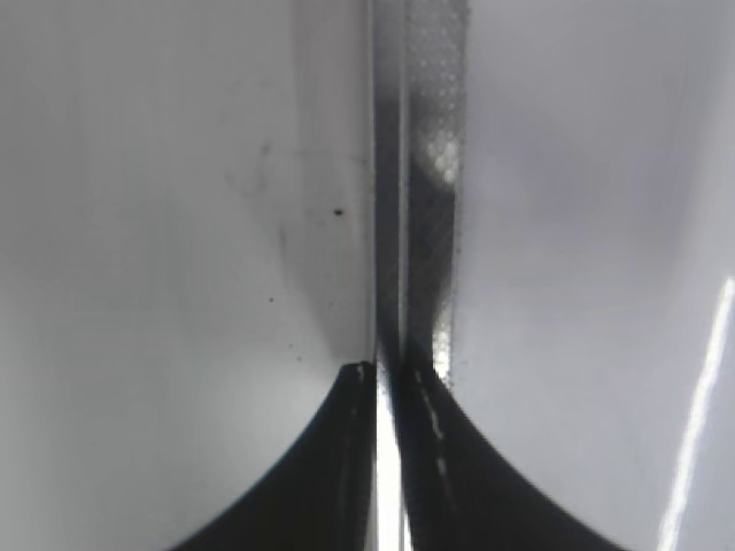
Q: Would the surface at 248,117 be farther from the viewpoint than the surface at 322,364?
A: nope
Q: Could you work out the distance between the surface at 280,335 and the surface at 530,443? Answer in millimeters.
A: 64 mm
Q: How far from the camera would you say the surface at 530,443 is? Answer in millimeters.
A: 133 mm
